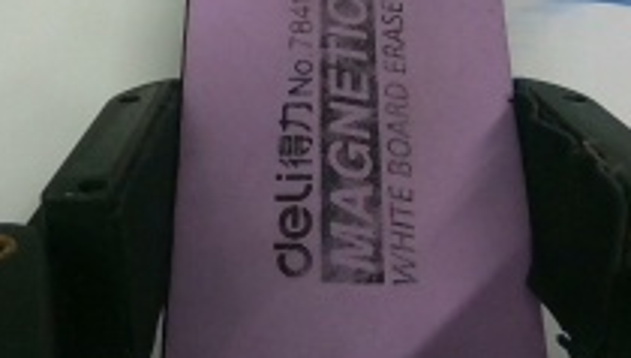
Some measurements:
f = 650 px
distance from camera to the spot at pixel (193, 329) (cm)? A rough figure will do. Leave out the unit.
8
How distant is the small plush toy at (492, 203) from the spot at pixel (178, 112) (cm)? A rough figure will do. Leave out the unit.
not in the image
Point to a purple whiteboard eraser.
(344, 154)
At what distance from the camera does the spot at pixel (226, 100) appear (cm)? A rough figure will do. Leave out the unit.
9
